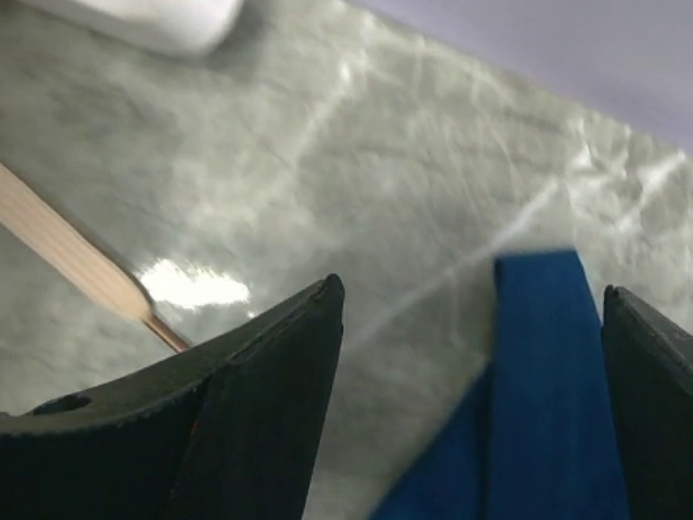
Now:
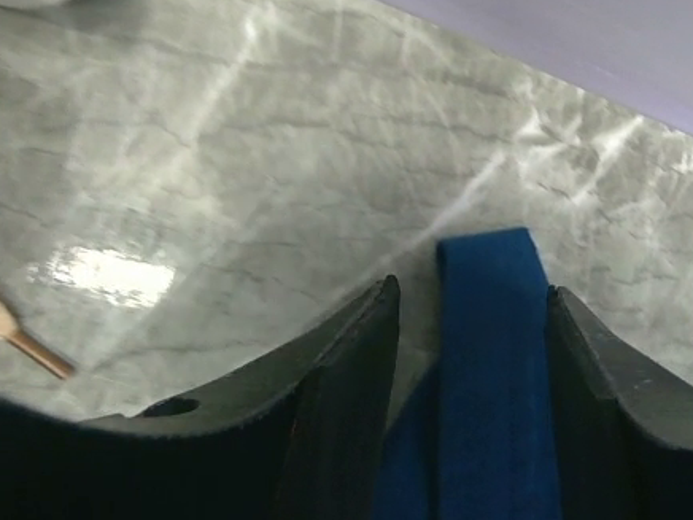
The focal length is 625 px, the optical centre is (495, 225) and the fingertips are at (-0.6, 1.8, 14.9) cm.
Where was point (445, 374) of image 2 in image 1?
[497, 376]
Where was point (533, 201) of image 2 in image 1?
[582, 226]
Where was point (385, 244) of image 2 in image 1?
[449, 257]
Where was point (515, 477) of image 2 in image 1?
[557, 473]
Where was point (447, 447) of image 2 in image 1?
[498, 440]
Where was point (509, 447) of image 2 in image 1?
[553, 445]
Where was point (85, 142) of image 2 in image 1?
[210, 162]
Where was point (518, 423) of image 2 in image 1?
[562, 424]
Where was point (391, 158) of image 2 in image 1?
[459, 184]
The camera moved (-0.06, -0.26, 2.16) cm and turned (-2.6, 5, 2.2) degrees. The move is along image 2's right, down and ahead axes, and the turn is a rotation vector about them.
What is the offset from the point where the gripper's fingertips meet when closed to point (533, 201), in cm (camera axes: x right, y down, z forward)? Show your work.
In image 1: (582, 226)
Lens distortion: small
With the camera's turn undone = (582, 226) rotated by (2.6, -5, -2.2) degrees = (526, 195)
Disparity in x = 526 - 533 = -7 px, too small to triangulate
Depth ≈ 17.1 cm
Right of the camera = (x - centre x) × depth / focal length = (533 - 495) × 17.1 / 625 = 1.0 cm
Down from the camera = (y - centre y) × depth / focal length = (201 - 225) × 17.1 / 625 = -0.7 cm
From the fingertips = (right, down, depth) - fingertips = (1.0, -0.7, 17.1) - (-0.6, 1.8, 14.9) = (1.6, -2.5, 2.2) cm
Would the fingertips close on that exact spot? no
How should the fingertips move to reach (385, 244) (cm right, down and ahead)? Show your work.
In image 1: (449, 257)
Lens distortion: small
With the camera's turn undone = (449, 257) rotated by (2.6, -5, -2.2) degrees = (395, 232)
Disparity in y = 232 - 244 = -12 px
Pixels from centre = 232 - 225 = 7 px
Depth = (focal length × move down - pixels from centre × move ahead) / disparity = (625 × (-0.26) - 7 × 2.16) / (-12) = (-162.5 - 15.12) / (-12) = -177.62 / (-12) = 14.8 cm
Right of the camera = (x - centre x) × depth / focal length = (385 - 495) × 14.8 / 625 = -2.6 cm
Down from the camera = (y - centre y) × depth / focal length = (244 - 225) × 14.8 / 625 = 0.4 cm
From the fingertips = (right, down, depth) - fingertips = (-2.6, 0.4, 14.8) - (-0.6, 1.8, 14.9) = (-2.0, -1.4, -0.1) cm
Would the fingertips close on that exact spot? maybe
